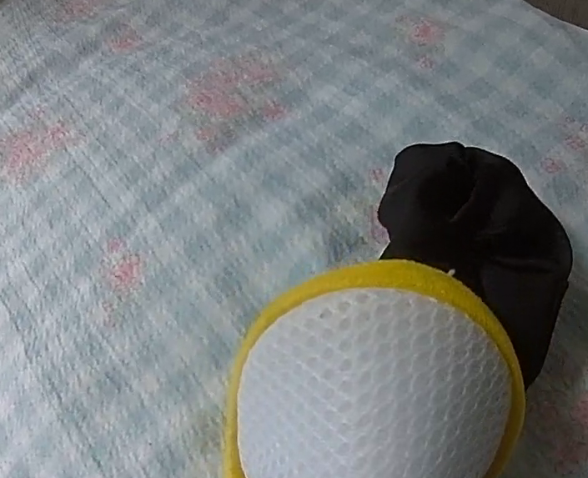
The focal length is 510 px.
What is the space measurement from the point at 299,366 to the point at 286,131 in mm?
123

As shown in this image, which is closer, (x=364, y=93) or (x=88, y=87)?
(x=364, y=93)

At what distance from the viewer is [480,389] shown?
102 millimetres

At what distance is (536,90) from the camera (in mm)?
188

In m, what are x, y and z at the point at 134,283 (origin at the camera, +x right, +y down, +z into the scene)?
(-0.061, 0.014, 0.189)

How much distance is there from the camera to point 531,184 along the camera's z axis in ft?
0.560

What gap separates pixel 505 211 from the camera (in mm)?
131

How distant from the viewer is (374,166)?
0.622 ft

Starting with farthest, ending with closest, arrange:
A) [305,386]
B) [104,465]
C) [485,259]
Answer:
[104,465] → [485,259] → [305,386]

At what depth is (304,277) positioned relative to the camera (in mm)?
172

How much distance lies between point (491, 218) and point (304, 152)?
8.9 cm

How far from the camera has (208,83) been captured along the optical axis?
237 millimetres

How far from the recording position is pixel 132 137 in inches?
9.10

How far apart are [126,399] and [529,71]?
0.665ft

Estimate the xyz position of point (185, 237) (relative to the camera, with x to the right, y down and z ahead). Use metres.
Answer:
(-0.041, -0.002, 0.194)

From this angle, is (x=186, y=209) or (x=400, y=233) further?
(x=186, y=209)

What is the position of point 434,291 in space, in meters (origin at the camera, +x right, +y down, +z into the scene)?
(0.030, 0.011, 0.108)

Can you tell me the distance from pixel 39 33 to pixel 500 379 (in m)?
0.374

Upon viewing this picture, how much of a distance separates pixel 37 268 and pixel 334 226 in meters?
0.132

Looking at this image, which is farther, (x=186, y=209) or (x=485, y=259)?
(x=186, y=209)

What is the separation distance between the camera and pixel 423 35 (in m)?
0.219

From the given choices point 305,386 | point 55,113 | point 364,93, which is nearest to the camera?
point 305,386
